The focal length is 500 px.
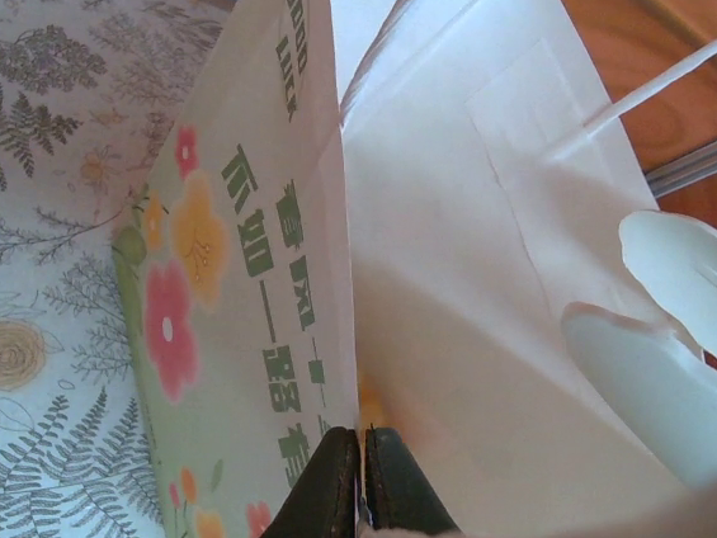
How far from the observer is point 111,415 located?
11.40 inches

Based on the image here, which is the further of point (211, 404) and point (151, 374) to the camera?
point (151, 374)

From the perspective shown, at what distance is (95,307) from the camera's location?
1.000ft

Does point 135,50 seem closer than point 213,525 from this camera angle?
No

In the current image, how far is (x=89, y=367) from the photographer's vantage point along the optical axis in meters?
0.292

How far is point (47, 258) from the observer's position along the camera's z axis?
299 mm

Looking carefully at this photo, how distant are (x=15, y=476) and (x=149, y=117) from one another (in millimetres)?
250

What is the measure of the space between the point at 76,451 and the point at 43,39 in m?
0.278

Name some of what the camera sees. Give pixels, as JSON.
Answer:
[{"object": "loop handles", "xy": [656, 84]}]

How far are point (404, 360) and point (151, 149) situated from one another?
0.244 m

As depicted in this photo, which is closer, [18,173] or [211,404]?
[211,404]

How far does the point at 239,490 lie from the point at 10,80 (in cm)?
31.1

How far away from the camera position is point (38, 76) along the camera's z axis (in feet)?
1.087

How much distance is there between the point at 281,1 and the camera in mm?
122

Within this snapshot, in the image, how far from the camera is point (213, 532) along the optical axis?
0.205 m

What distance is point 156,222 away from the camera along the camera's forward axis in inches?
9.29

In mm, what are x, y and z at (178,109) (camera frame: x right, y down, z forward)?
(-139, -123, 382)

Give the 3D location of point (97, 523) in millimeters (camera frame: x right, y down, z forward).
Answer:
(-146, 142, 269)
